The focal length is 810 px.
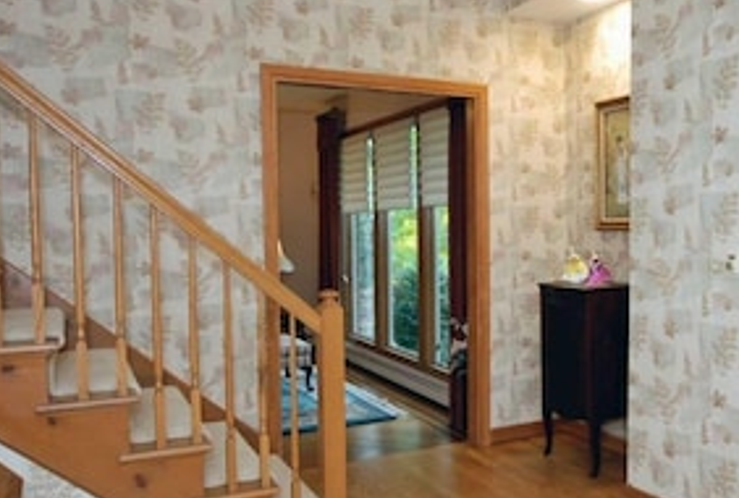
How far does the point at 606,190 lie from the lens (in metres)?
4.37

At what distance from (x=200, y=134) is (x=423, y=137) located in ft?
8.08

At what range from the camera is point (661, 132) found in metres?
3.29

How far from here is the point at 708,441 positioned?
9.97 ft

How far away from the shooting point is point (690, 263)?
3.14 m

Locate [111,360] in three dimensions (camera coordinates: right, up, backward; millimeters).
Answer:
(-968, -434, -3289)

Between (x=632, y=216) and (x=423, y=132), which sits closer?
(x=632, y=216)

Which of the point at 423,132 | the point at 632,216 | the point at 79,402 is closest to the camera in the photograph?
the point at 79,402

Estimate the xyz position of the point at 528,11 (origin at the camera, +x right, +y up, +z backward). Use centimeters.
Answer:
(91, 133, -448)

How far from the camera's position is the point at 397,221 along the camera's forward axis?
266 inches

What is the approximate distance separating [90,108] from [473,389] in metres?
2.46

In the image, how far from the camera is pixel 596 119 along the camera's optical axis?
4422 mm

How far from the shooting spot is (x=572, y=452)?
14.5 feet

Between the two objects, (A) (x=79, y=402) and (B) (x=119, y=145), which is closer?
(A) (x=79, y=402)

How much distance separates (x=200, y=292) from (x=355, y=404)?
228cm

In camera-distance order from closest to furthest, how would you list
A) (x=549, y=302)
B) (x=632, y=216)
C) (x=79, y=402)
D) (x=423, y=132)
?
(x=79, y=402) → (x=632, y=216) → (x=549, y=302) → (x=423, y=132)

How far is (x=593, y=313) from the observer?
12.9 ft

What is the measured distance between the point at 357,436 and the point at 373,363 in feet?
6.82

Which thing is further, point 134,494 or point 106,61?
point 106,61

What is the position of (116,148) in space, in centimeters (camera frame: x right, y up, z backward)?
(-110, 45, -383)

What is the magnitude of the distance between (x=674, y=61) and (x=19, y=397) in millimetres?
2695

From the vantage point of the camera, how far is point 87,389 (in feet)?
9.09

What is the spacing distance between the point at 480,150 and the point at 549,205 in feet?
1.77
